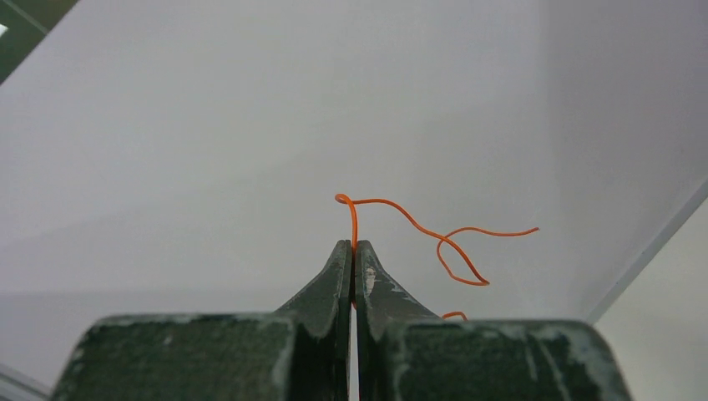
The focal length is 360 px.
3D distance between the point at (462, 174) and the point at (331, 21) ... 303 mm
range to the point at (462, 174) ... 583 mm
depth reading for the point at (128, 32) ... 443 mm
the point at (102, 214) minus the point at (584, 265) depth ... -204 mm
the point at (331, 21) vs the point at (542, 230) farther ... the point at (542, 230)
